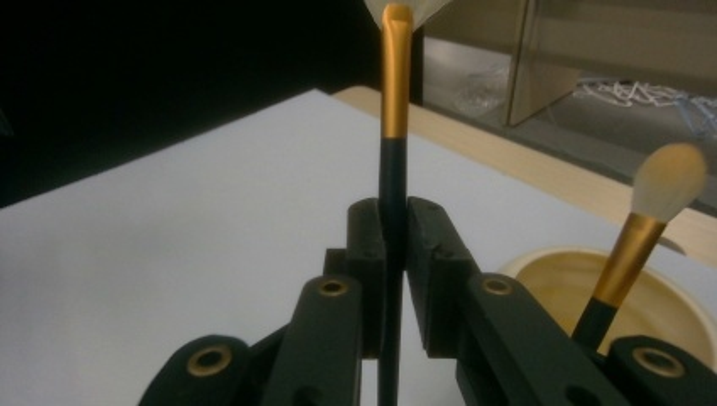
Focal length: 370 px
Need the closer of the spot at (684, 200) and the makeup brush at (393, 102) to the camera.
The makeup brush at (393, 102).
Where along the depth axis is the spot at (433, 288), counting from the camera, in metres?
Roughly 0.074 m.
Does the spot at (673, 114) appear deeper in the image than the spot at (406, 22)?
Yep.
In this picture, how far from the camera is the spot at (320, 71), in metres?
Roughly 1.119 m.
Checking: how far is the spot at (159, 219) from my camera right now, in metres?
Roughly 0.419 m.
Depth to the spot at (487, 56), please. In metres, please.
Roughly 2.381 m.
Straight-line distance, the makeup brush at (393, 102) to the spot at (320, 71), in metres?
Roughly 1.106 m.
